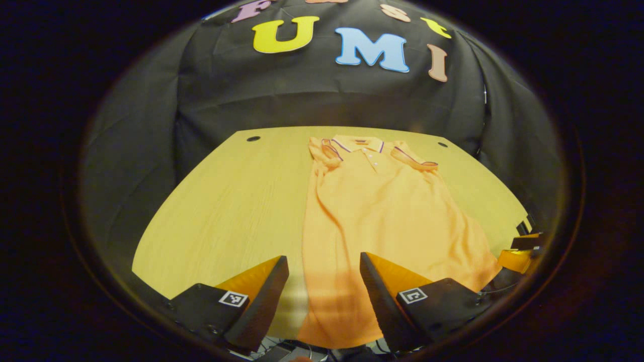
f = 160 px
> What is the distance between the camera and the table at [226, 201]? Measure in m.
0.295 metres
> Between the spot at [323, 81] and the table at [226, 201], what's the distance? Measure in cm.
70.1 centimetres
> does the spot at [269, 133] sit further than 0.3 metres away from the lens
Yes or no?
yes
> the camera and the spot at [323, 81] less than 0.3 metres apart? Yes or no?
no
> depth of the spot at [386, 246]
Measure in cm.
21.0 centimetres
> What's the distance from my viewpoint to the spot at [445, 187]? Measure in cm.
32.6 centimetres
